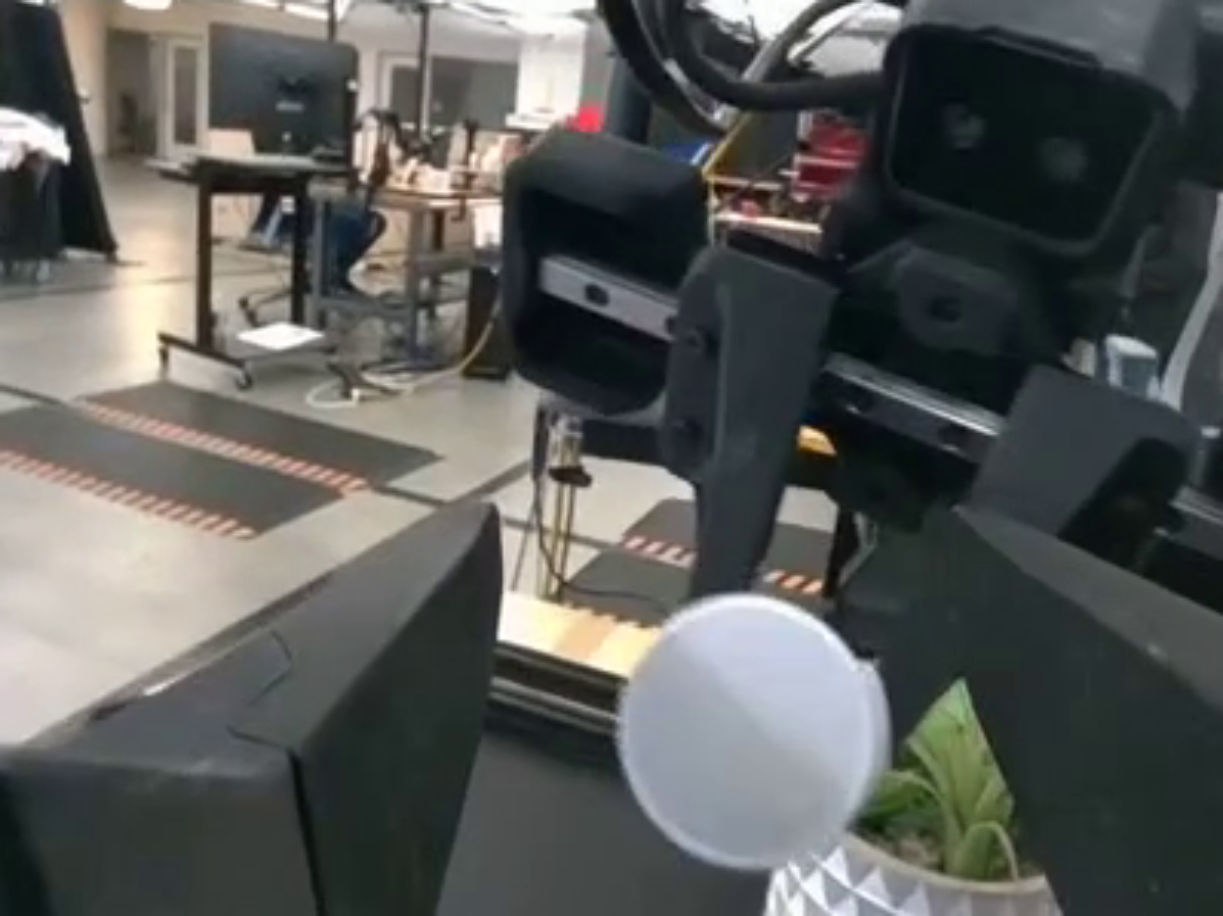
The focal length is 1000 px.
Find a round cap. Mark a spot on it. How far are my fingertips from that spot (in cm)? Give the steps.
Where the fingertips would meet: pixel (729, 547), depth ≈ 11.0 cm
Round cap: pixel (755, 727), depth ≈ 8.8 cm
Ahead = object depth - fingertip depth = 8.8 - 11.0 = -2.2 cm
Right of the fingertips ≈ 0.0 cm
Down from the fingertips ≈ 1.3 cm
Straight-line distance = sqrt(ahead^2 + right^2 + down^2) = sqrt((-2.2)^2 + 0.0^2 + 1.3^2) = 2.6 cm
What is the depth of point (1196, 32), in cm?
16.2
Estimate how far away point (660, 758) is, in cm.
9.0
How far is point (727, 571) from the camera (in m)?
0.157
